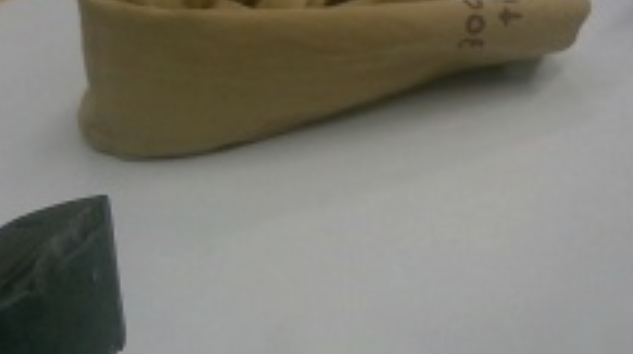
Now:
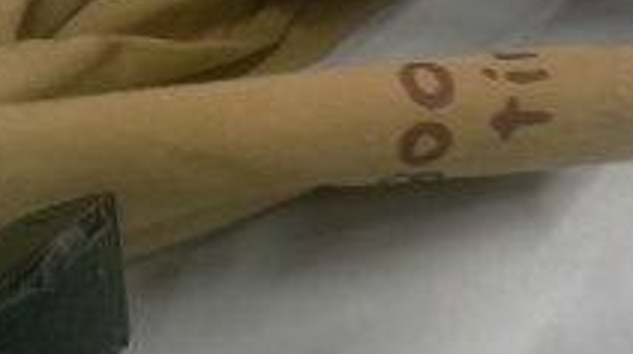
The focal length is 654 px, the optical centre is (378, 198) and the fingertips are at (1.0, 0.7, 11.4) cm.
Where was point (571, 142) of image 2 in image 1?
[534, 30]
